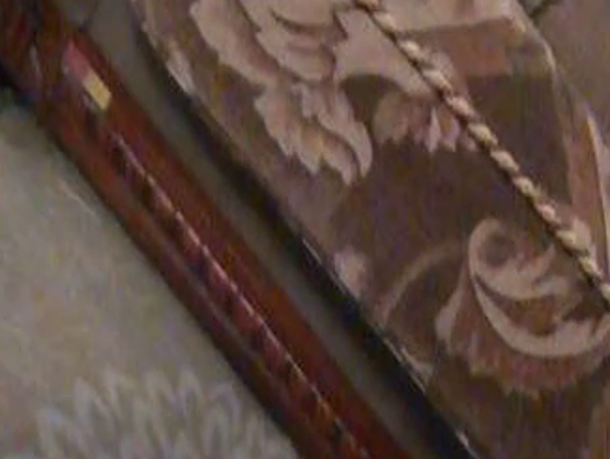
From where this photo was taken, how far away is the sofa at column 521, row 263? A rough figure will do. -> Roughly 0.49 m from the viewpoint.
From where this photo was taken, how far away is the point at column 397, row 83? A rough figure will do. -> Roughly 0.48 m from the viewpoint.
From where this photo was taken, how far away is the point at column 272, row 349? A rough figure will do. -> Roughly 0.67 m from the viewpoint.
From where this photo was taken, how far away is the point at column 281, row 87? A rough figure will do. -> Roughly 0.50 m from the viewpoint.
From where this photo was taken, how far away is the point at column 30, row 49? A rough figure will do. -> Roughly 0.66 m from the viewpoint.
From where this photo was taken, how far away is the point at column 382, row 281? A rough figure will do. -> Roughly 0.51 m from the viewpoint.
